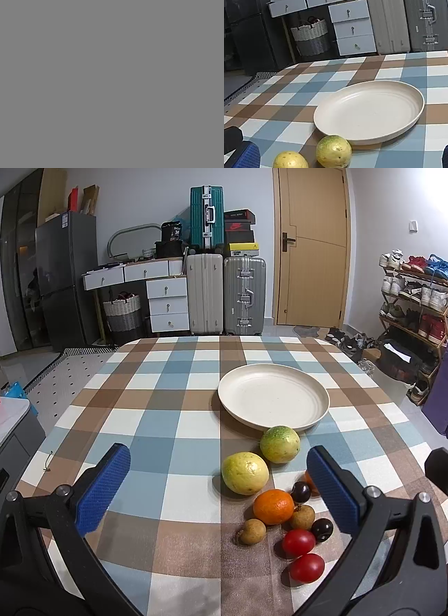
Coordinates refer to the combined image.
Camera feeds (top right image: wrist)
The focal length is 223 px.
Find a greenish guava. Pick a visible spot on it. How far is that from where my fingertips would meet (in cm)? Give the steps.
Where the fingertips would meet: pixel (353, 144), depth ≈ 12.9 cm
Greenish guava: pixel (333, 152), depth ≈ 27.4 cm
Ahead = object depth - fingertip depth = 27.4 - 12.9 = 14.5 cm
Right of the fingertips ≈ -2.3 cm
Down from the fingertips ≈ 5.2 cm
Total distance = sqrt(ahead^2 + right^2 + down^2) = sqrt(14.5^2 + (-2.3)^2 + 5.2^2) = 15.6 cm
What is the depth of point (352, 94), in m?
0.475
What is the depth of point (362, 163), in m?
0.298
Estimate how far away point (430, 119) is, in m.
0.358
